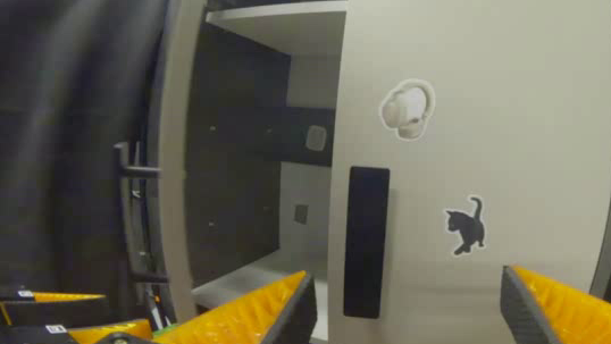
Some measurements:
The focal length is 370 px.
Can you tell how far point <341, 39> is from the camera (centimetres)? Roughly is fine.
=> The depth is 51cm.
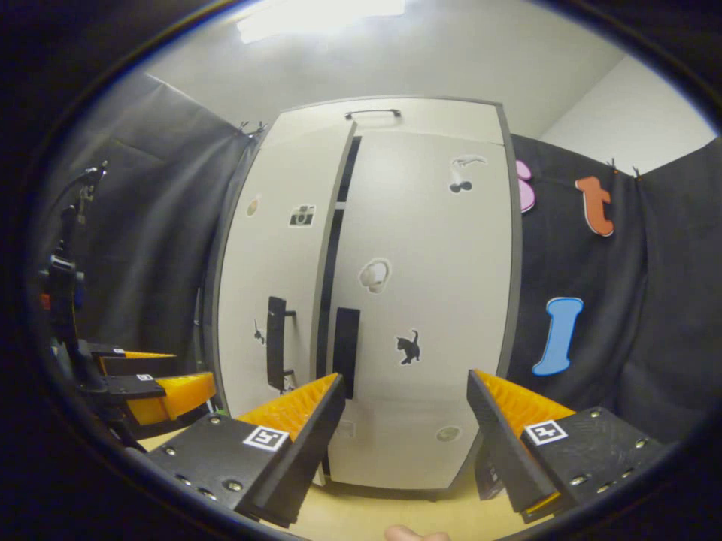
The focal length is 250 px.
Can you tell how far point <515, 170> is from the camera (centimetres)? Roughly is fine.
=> The depth is 32cm.
